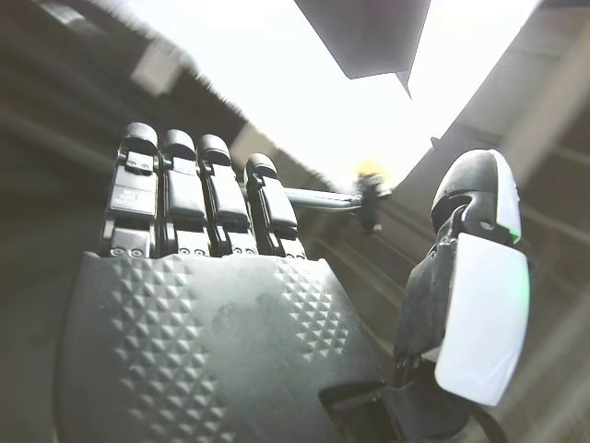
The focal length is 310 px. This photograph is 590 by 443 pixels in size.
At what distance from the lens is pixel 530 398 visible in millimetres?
1844

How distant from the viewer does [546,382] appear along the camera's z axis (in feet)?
5.958

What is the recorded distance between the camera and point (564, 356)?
5.862 ft
